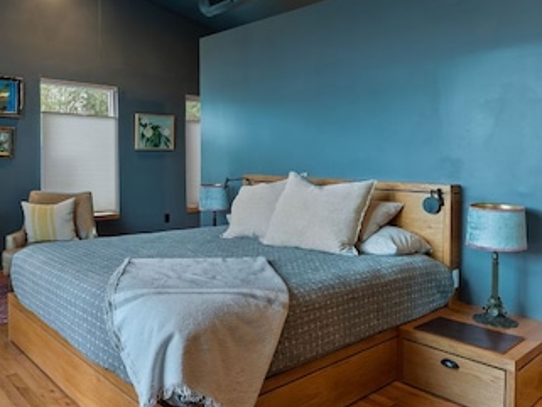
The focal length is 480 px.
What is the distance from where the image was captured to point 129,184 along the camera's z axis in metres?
6.19

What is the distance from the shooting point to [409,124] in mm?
3474

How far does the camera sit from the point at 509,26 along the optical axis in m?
2.98

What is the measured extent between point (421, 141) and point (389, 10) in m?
1.01

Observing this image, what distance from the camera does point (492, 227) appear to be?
8.96 feet

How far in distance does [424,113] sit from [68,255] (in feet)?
8.32

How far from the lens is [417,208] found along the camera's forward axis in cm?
336

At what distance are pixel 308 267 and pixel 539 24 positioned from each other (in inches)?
78.4

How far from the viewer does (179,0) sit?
595cm

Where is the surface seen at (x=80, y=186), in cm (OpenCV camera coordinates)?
(-236, -22, 576)

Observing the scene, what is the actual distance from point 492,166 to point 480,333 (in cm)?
105

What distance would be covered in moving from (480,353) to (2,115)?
5025 millimetres

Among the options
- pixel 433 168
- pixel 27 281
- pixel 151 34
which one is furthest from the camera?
pixel 151 34

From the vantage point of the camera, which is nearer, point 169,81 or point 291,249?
point 291,249

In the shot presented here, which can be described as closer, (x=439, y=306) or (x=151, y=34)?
(x=439, y=306)

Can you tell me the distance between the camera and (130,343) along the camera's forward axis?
6.07ft

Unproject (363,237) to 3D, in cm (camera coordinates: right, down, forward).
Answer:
(60, 21, 320)

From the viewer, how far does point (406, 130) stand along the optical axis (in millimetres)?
3497

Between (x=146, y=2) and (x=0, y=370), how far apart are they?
195 inches

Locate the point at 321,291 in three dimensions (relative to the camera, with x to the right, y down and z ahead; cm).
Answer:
(23, 41, 231)

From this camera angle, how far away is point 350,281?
2479mm

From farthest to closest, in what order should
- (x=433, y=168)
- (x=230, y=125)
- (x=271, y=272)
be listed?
(x=230, y=125), (x=433, y=168), (x=271, y=272)

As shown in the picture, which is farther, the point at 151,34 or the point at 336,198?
the point at 151,34
